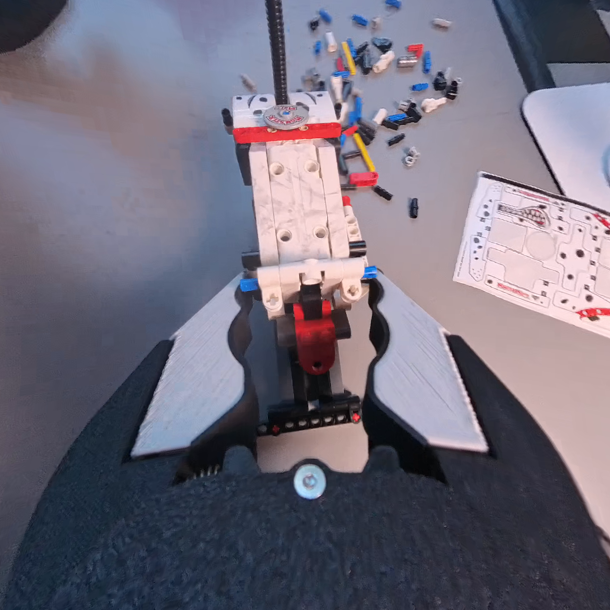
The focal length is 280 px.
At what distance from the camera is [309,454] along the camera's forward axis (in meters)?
0.176

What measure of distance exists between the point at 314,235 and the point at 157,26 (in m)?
0.312

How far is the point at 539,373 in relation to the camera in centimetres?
19.1

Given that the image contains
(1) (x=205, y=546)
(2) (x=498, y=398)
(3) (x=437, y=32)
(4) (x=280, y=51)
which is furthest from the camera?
(3) (x=437, y=32)

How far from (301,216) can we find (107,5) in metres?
0.348

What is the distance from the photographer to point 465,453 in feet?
0.196

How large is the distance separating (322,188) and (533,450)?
0.387ft

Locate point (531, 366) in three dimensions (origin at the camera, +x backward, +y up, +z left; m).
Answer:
(-0.192, -0.043, -0.160)

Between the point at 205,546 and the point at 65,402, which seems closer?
the point at 205,546

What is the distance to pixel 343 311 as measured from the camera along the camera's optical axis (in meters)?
0.128

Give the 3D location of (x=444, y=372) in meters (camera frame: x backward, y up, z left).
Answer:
(-0.078, -0.019, -0.040)

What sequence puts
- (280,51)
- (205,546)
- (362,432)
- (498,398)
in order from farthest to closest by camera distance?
1. (362,432)
2. (280,51)
3. (498,398)
4. (205,546)

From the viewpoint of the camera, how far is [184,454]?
6.1 cm

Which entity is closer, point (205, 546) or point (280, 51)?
point (205, 546)

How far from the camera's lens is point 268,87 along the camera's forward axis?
0.834 ft

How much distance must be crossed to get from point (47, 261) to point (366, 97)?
29.3cm

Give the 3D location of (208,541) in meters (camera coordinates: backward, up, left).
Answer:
(-0.045, -0.037, 0.015)

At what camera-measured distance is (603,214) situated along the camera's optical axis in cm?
22.0

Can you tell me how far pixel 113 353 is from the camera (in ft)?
0.623

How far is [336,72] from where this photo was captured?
0.255m

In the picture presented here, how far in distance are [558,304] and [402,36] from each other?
0.295 m

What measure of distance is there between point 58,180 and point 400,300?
27.3 cm

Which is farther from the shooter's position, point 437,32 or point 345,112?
point 437,32
